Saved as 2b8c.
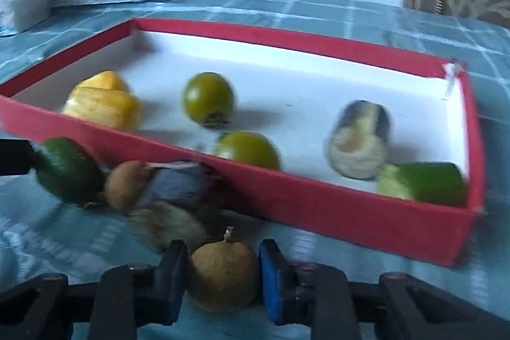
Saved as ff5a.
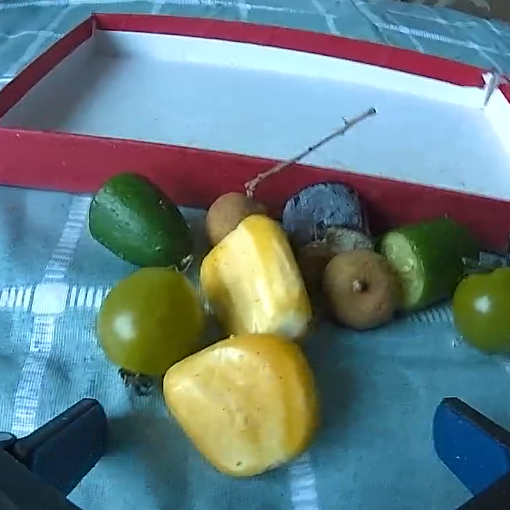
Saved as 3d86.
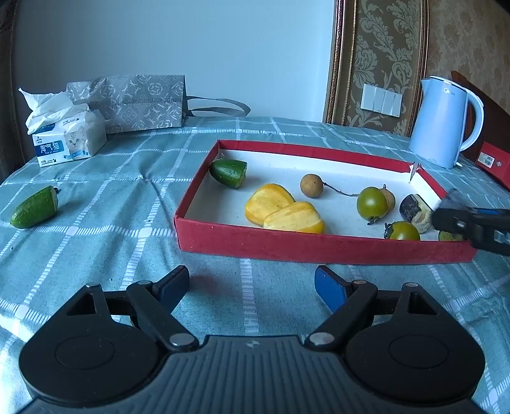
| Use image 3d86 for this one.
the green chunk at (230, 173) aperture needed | 4 cm |
